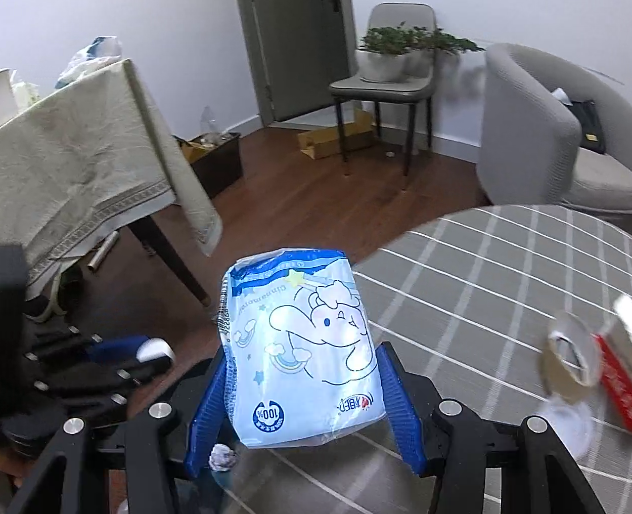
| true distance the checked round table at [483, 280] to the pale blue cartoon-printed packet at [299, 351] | 164mm |
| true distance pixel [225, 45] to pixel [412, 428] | 2297mm |
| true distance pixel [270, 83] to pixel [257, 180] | 1104mm |
